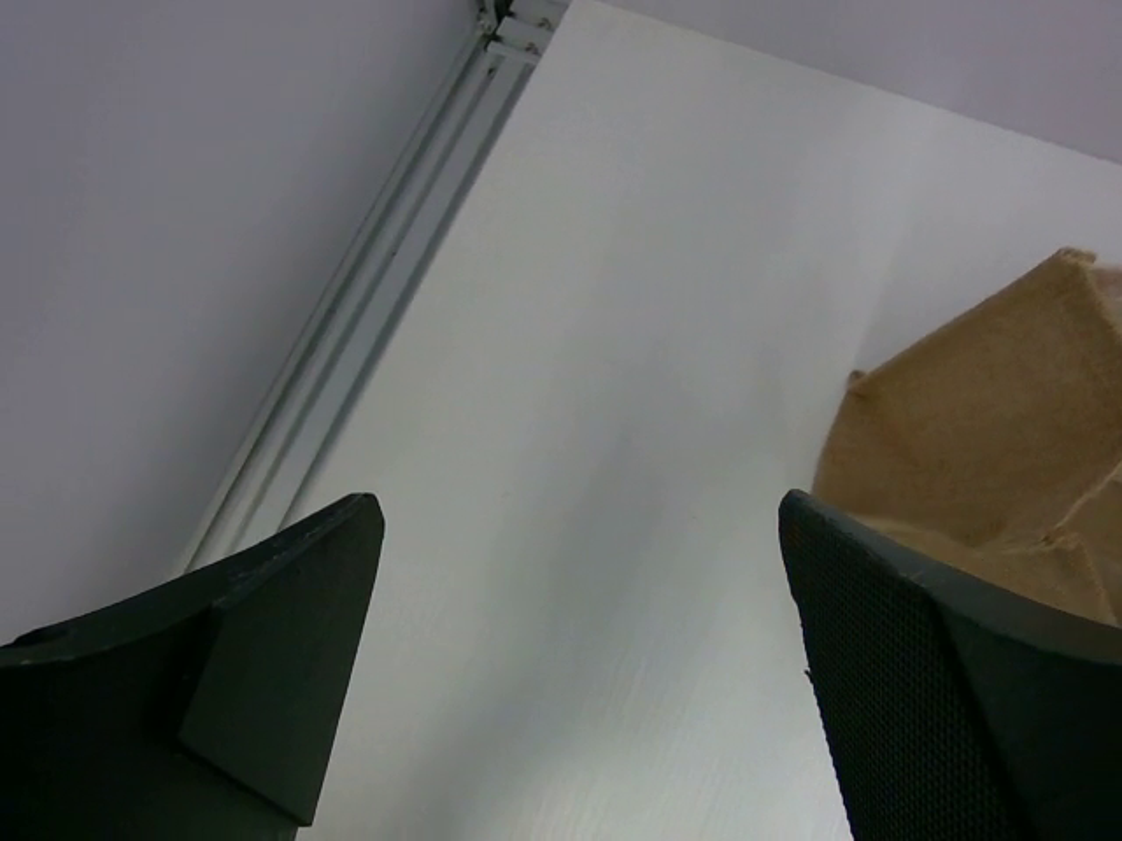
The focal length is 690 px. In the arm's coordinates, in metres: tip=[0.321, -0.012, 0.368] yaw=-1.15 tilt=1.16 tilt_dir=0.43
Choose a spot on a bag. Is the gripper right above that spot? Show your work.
Bag: at (982, 456)
Spot straight below the gripper: (589, 591)
Gap right in the image ≈ 0.206 m
Gap up in the image ≈ 0.062 m
Image right, in the arm's axes = (cos(yaw), sin(yaw)) = (cos(-1.15), sin(-1.15)) = (0.408, -0.913)
Image up, in the arm's axes = (-sin(yaw), cos(yaw)) = (0.913, 0.408)
Move = gap right × image right + gap up × image up = 0.206 × (0.408, -0.913) + 0.062 × (0.913, 0.408) = (0.141, -0.163) m
Goal = tip + move = (0.321, -0.012) + (0.141, -0.163) = (0.462, -0.175) m
Length of the move = √(0.141² + (-0.163)²) = 0.216 m
Lined up (within 0.02 m)? 0.216 ≥ 0.02, so no
